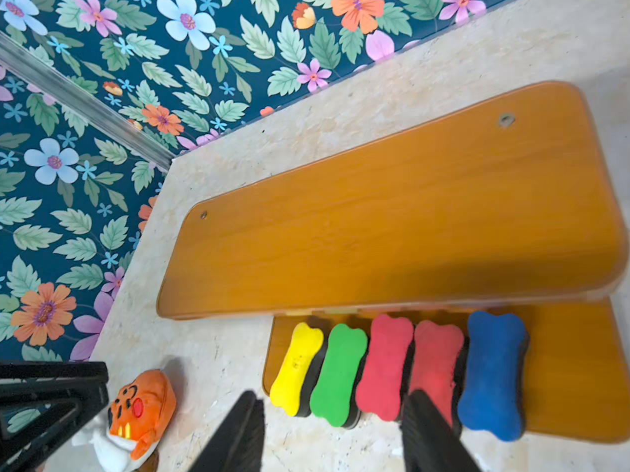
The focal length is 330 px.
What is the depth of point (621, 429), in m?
0.19
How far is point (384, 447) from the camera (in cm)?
26.3
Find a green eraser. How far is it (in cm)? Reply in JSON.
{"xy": [331, 399], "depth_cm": 27.4}
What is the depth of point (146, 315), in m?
0.56
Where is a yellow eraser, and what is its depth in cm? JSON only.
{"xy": [295, 380], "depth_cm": 30.1}
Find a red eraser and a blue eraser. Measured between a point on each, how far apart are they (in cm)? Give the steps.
Red eraser: pixel (392, 330), depth ≈ 27.3 cm
Blue eraser: pixel (488, 407), depth ≈ 21.1 cm
Offset in the image plane ≈ 5.4 cm
Depth offset = 27.3 - 21.1 = 6.2 cm
Straight-line distance = √(offset in the image plane² + depth offset²) = √(5.4² + 6.2²) = 8.2 cm
